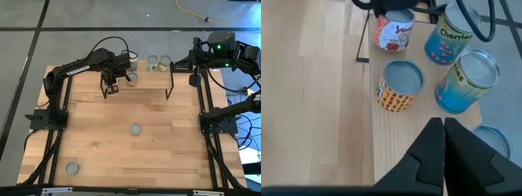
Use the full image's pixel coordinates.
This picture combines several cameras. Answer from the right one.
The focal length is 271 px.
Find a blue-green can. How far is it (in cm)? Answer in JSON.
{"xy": [467, 79], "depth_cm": 39.4}
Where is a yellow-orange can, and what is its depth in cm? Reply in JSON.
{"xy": [399, 84], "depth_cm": 39.9}
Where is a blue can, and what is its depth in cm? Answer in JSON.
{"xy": [448, 38], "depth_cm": 46.3}
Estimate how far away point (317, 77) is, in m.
0.584
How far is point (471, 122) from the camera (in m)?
0.471
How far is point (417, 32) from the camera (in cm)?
54.1
